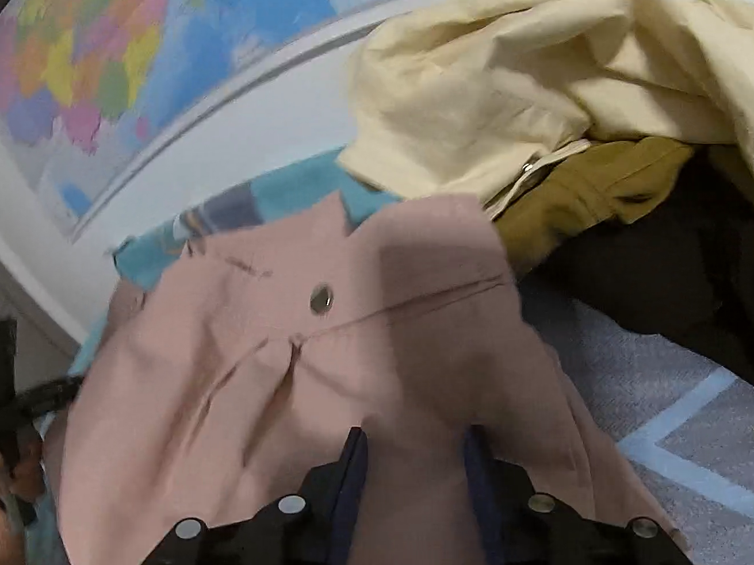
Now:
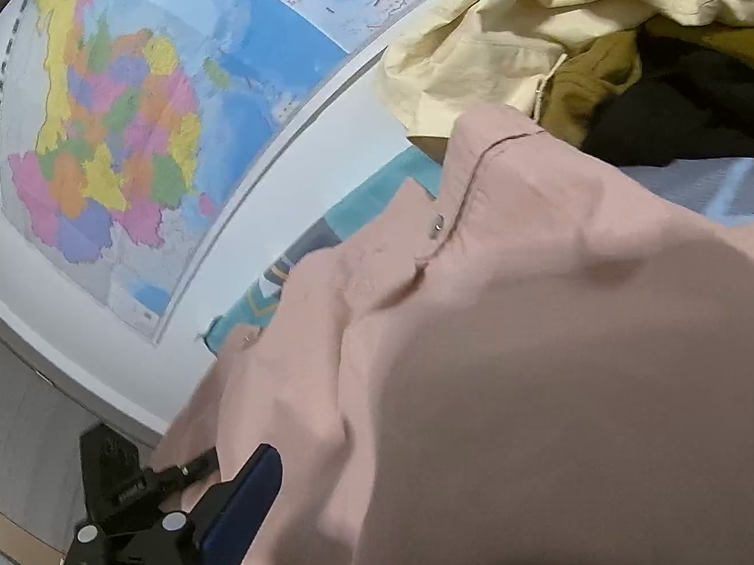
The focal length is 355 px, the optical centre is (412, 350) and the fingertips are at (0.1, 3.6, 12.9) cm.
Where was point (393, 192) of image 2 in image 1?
[324, 192]
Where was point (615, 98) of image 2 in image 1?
[619, 227]
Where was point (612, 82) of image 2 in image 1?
[626, 202]
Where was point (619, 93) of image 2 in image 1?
[627, 221]
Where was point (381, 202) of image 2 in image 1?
[312, 195]
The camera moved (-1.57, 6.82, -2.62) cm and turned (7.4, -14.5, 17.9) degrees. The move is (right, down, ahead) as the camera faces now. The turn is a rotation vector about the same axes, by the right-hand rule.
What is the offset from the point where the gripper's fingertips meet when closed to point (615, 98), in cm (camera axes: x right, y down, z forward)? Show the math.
In image 1: (619, 227)
Lens distortion: too large to triangulate
Depth by eye ≈ 11.5 cm
Right of the camera ≈ 9.6 cm
Down from the camera ≈ -11.9 cm
From the fingertips = (right, down, depth) − fingertips = (9.6, -11.9, 11.5) − (0.1, 3.6, 12.9) = (9.5, -15.5, -1.4) cm
Would closing now pinch that exact spot? no
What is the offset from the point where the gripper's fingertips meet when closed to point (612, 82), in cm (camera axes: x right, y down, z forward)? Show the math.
In image 1: (626, 202)
Lens distortion: too large to triangulate
Depth by eye ≈ 11.2 cm
Right of the camera ≈ 9.6 cm
Down from the camera ≈ -12.8 cm
From the fingertips = (right, down, depth) − fingertips = (9.6, -12.8, 11.2) − (0.1, 3.6, 12.9) = (9.5, -16.4, -1.7) cm
Would closing now pinch that exact spot? no
